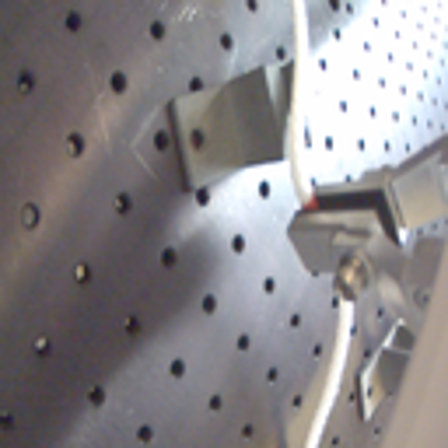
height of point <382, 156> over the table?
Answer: 0.0 inches.
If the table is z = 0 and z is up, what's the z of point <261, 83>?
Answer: 1.0 inches.
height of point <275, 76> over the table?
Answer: 1.1 inches.
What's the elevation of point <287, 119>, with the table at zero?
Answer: 1.1 inches.
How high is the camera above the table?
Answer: 5.0 inches.
